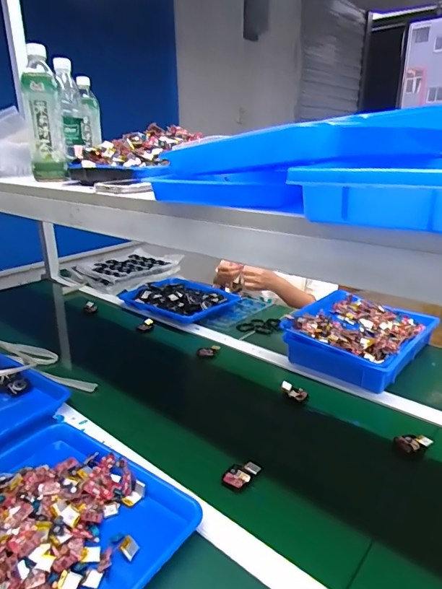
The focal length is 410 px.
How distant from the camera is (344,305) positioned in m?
1.054

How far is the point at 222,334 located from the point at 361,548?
0.624m

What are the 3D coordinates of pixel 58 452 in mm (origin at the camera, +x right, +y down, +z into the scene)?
(-271, 264, 692)

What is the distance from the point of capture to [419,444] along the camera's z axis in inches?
26.46

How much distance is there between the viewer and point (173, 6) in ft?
6.854

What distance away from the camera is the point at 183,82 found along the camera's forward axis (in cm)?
226.4

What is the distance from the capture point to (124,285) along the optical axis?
1.345 meters

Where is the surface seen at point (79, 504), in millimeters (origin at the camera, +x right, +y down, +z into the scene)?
(-190, 280, 553)

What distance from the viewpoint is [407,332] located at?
94.8 centimetres

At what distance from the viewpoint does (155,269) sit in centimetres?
143.5

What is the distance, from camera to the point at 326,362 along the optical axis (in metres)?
0.871

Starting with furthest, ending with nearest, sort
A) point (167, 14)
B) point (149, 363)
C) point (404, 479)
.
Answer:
point (167, 14)
point (149, 363)
point (404, 479)

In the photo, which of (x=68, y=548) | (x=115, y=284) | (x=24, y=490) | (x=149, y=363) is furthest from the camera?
(x=115, y=284)

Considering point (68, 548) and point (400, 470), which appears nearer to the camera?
point (68, 548)

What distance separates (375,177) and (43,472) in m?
0.577

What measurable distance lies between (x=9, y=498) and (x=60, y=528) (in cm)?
8.6

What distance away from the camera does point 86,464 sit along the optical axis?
627mm

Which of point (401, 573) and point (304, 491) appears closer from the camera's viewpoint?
point (401, 573)

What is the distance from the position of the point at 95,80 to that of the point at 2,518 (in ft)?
5.551

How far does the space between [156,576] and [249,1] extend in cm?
285.8

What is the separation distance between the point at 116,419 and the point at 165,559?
353mm

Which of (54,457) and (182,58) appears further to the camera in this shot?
(182,58)

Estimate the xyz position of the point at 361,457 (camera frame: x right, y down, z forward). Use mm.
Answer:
(225, 261, 664)
